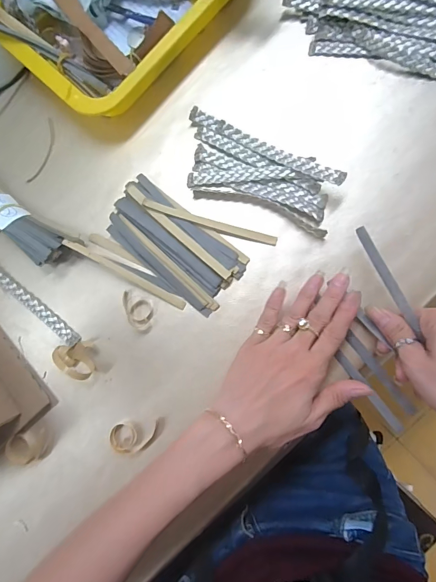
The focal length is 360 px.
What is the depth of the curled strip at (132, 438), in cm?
34.5
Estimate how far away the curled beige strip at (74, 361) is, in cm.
35.4
